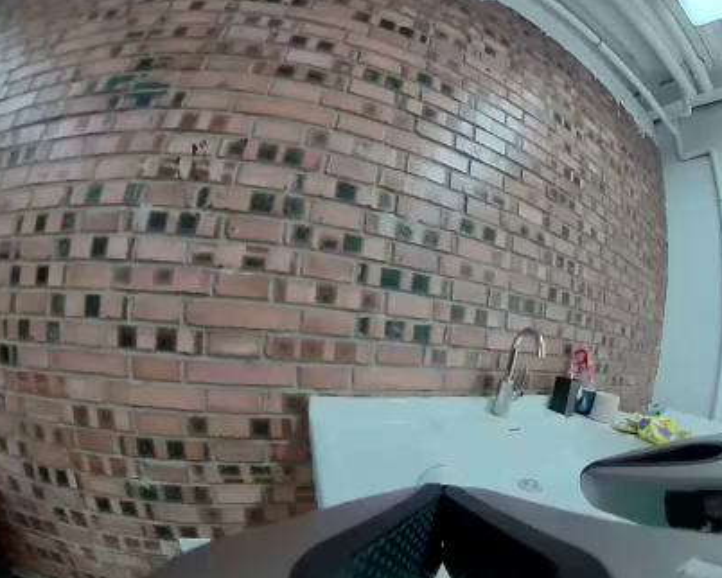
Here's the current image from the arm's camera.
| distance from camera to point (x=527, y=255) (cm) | 75 |
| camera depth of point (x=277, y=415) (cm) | 57 |
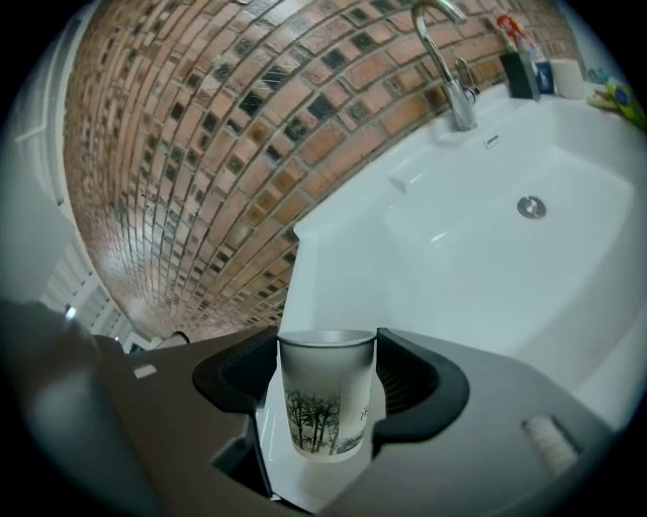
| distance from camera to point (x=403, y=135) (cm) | 28 |
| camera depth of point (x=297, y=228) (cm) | 42 |
